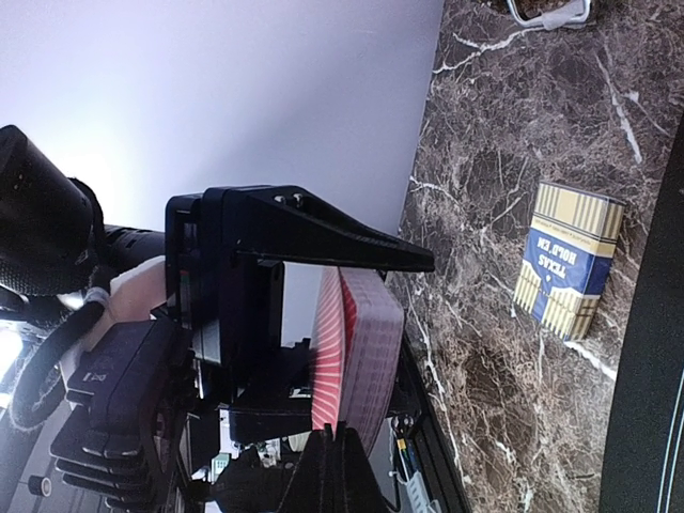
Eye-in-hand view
**Question:** Work out how far the spot at pixel [196, 330] is from the camera's viewpoint. Answer in mm.
**Answer:** 134 mm

**Question:** How much distance separates the camera from the spot at pixel [149, 118], in mm?
**Answer:** 487 mm

**Question:** What's nearer the camera in this picture, the spot at pixel [421, 32] or the spot at pixel [190, 337]?
**Answer:** the spot at pixel [190, 337]

**Question:** What's the length of the vector from the spot at pixel [421, 32] to the spot at pixel [149, 118], in mm?
**Answer:** 435 mm

**Question:** Next: the spot at pixel [594, 413] or the spot at pixel [339, 475], which is closer to the camera?
**Answer:** the spot at pixel [339, 475]

**Question:** How much distance lies between the spot at pixel [190, 337] and the spot at pixel [339, 475], point to point, in mm?
**Answer:** 63 mm

**Question:** I'm checking: the spot at pixel [224, 162] further than 1000 mm from the camera?
**Answer:** no

